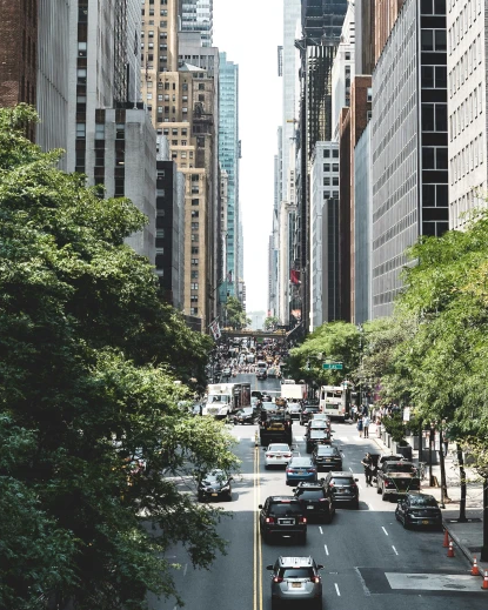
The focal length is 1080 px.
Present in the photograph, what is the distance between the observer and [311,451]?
242 ft

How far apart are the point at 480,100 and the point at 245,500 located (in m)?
37.0

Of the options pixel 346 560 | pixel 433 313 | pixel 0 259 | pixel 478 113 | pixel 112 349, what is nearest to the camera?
pixel 0 259

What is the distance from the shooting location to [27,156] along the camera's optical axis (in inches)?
1189

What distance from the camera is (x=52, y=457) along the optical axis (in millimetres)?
21489

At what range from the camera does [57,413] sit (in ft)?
75.2

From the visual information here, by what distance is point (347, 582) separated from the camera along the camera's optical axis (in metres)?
35.4

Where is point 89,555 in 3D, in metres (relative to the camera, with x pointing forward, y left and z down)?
(20.33, 2.92, 4.74)

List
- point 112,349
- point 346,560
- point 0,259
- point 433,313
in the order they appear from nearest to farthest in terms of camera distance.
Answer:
point 0,259, point 112,349, point 346,560, point 433,313

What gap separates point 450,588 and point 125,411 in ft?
49.4

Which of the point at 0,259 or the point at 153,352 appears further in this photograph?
the point at 153,352

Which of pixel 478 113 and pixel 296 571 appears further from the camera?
pixel 478 113

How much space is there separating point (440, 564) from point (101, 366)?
1830 cm

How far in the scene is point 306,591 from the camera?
1220 inches

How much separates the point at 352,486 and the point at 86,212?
22.5 meters

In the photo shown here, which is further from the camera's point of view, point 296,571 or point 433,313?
point 433,313

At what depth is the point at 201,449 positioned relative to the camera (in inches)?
1038

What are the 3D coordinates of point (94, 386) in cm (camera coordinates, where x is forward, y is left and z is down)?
(2266, 314, 171)

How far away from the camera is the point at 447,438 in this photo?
43.6 m

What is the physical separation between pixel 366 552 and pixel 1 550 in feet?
91.1

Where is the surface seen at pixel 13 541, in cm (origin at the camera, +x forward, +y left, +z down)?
(1532, 329, 337)

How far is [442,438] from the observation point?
52.5 m

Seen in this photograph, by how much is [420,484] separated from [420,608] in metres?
27.9
